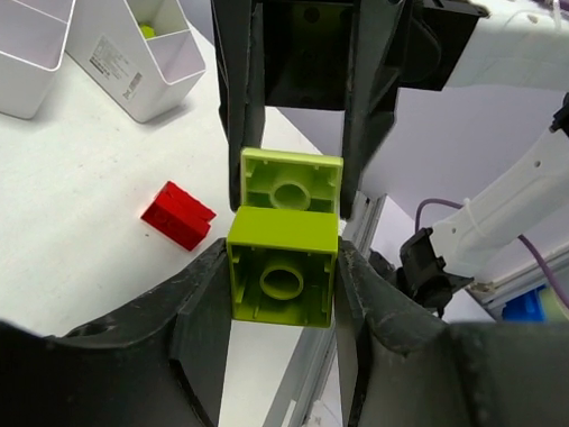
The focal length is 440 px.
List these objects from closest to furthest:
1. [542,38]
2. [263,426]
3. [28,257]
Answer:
[542,38], [28,257], [263,426]

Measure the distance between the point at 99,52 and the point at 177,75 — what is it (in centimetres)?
10.7

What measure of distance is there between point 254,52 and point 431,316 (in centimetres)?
11.7

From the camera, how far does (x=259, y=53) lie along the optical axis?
16.9 centimetres

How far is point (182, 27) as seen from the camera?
55.1 centimetres

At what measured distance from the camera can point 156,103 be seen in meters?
0.518

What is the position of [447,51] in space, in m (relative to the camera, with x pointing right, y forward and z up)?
(0.104, 0.273, 0.103)

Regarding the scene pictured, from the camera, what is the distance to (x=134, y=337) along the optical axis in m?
0.069

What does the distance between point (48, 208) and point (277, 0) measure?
0.317 metres

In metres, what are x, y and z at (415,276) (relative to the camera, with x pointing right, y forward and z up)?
(0.165, 0.550, -0.079)

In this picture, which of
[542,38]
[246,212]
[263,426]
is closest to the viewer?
[246,212]

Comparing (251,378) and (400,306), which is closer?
(400,306)

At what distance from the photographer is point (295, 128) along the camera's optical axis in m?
0.782

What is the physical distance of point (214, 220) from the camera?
52.7cm

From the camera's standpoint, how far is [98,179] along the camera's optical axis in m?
0.452

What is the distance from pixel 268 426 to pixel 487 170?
587 mm

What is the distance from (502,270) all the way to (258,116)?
0.822m

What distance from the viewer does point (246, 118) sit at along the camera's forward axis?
156 millimetres

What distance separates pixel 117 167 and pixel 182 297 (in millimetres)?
417

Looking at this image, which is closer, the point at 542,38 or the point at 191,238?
the point at 542,38

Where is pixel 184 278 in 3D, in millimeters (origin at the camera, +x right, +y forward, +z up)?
(-24, 106, -15)

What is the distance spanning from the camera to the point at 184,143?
56.8 cm

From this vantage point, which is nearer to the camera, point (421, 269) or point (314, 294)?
point (314, 294)
